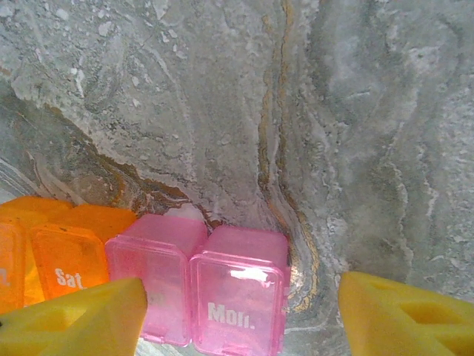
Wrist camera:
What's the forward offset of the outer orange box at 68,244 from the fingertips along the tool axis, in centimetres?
~0.6 centimetres
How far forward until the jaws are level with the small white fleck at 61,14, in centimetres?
~3.8 centimetres
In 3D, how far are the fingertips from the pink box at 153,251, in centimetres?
~3.0 centimetres
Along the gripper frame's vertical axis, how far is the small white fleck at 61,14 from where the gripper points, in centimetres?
8.0 centimetres up
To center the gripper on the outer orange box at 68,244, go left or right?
left
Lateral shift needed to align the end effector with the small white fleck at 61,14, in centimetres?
5.8 centimetres to the left
